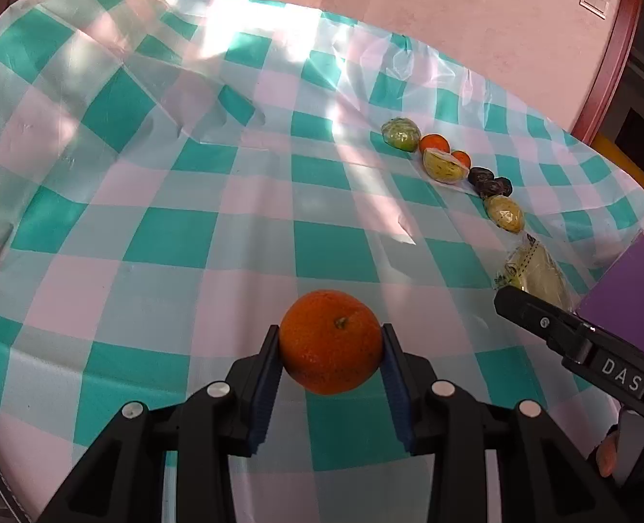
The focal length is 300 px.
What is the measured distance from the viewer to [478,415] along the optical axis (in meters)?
0.061

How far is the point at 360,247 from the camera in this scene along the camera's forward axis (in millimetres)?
217

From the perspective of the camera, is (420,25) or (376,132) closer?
(376,132)

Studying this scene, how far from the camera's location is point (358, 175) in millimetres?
302

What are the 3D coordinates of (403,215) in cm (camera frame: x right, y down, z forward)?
(7.5, -4.2, 26.6)

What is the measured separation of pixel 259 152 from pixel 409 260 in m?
0.185

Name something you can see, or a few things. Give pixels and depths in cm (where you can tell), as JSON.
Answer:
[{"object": "teal-and-white checked cloth", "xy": [179, 213], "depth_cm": 19.6}, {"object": "pink wall", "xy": [454, 6]}]

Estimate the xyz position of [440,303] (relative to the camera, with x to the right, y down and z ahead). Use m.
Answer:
(0.082, 0.030, 0.195)

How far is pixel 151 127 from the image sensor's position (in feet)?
0.719

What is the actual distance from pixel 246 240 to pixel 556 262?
373 millimetres

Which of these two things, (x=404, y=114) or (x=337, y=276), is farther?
(x=404, y=114)

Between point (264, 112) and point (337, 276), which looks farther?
point (264, 112)

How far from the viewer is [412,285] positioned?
202mm

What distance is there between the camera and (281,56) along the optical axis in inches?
13.63

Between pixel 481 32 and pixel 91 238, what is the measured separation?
3.276ft

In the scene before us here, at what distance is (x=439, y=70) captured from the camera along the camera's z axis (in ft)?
1.277

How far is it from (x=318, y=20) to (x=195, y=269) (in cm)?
39.6

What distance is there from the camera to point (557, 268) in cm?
15.5
